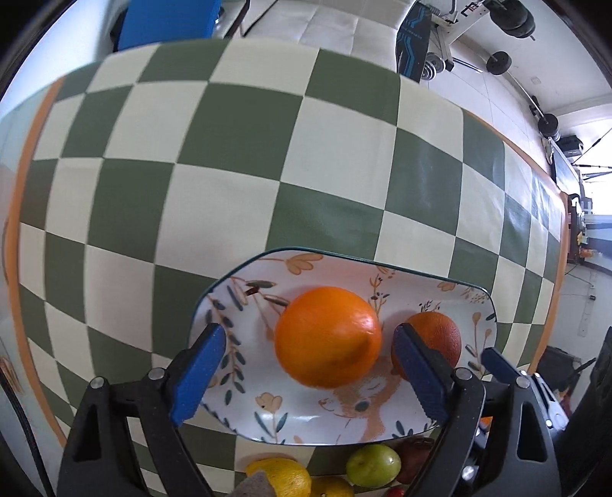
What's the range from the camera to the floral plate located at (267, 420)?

It's about 15.3 cm away.

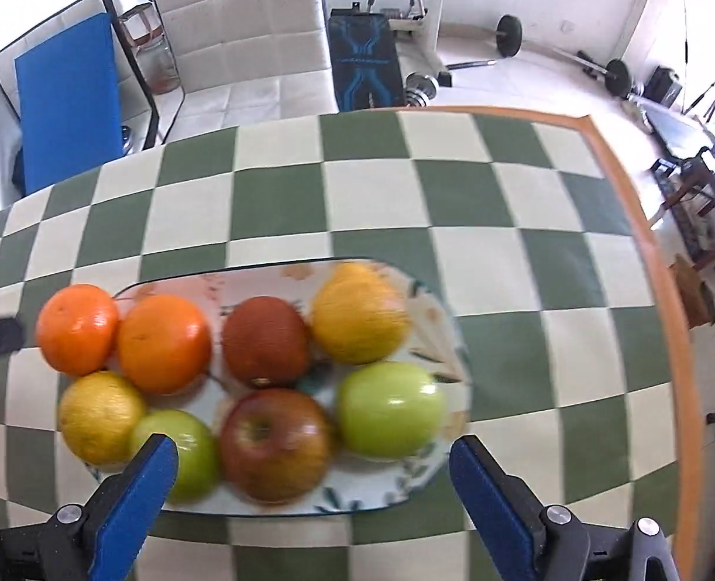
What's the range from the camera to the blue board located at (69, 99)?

It's about 54.8 cm away.

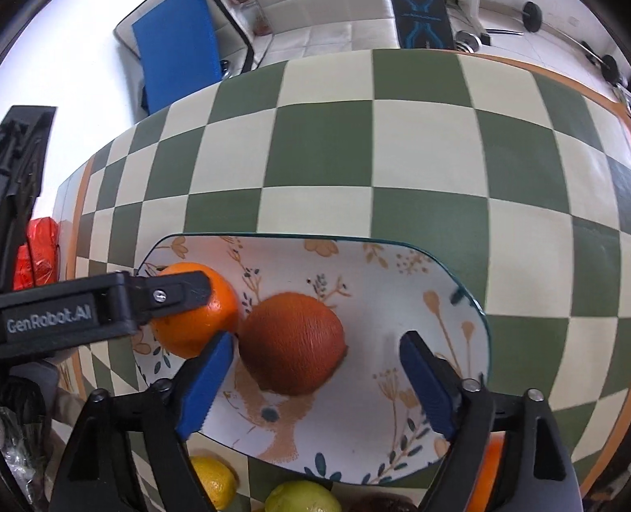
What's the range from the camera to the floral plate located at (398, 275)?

It's about 12.8 cm away.

